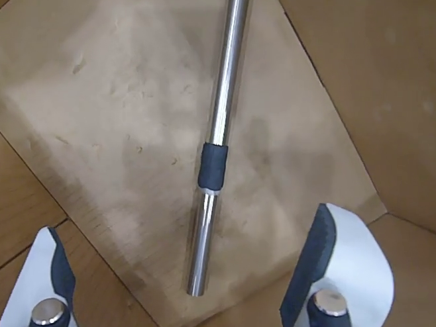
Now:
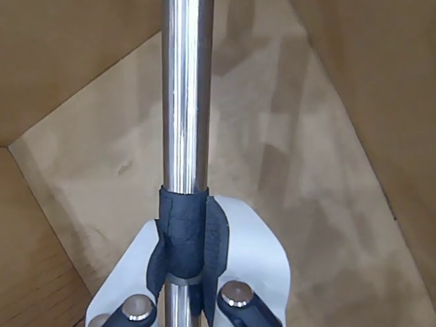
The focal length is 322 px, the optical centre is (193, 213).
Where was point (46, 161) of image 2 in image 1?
out of view
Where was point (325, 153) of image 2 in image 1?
[263, 32]
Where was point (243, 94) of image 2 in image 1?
out of view
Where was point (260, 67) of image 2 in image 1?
out of view
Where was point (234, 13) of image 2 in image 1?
out of view
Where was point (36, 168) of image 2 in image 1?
out of view
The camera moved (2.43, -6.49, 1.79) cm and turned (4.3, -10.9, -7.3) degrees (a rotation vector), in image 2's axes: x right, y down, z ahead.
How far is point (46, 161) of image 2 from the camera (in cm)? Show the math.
Same point in image 1: out of view, so can't triangulate
Depth by eye ≈ 24.7 cm
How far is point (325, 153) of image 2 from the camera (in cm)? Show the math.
Same point in image 1: (263, 32)
Lens distortion: too large to triangulate
Depth by eye ≈ 19.4 cm
